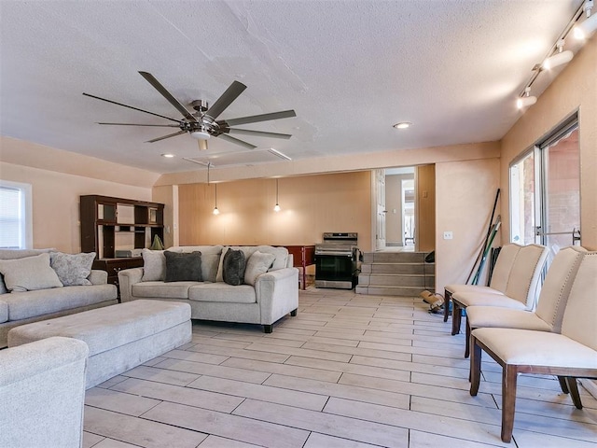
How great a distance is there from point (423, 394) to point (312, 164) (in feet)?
13.8

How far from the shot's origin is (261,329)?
3721 mm

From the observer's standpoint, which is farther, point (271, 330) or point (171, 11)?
point (271, 330)

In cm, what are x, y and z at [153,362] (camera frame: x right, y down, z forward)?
(-128, 122, 279)

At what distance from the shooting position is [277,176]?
611cm

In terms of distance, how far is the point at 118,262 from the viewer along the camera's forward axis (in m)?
5.66

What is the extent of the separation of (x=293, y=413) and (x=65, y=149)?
506 cm

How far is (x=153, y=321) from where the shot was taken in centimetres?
283

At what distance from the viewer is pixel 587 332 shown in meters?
1.71

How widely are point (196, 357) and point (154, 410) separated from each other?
2.90 ft

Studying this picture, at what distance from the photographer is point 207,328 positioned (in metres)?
3.81

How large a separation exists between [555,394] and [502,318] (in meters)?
0.57

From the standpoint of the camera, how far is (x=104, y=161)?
18.1 ft

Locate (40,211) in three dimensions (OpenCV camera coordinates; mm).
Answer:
(-4101, -200, 5051)

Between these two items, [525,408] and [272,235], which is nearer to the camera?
[525,408]

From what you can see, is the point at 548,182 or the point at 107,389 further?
the point at 548,182

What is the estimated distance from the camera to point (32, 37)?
207cm

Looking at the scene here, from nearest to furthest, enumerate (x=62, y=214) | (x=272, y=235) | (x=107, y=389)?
1. (x=107, y=389)
2. (x=62, y=214)
3. (x=272, y=235)

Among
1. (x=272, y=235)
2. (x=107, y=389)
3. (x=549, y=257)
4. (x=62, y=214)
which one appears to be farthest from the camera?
(x=272, y=235)

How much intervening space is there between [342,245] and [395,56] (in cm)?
475

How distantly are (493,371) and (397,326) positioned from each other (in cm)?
131

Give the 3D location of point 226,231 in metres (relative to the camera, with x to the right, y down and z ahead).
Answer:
(-1.90, 0.18, 8.35)

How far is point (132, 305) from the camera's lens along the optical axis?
3.15 meters
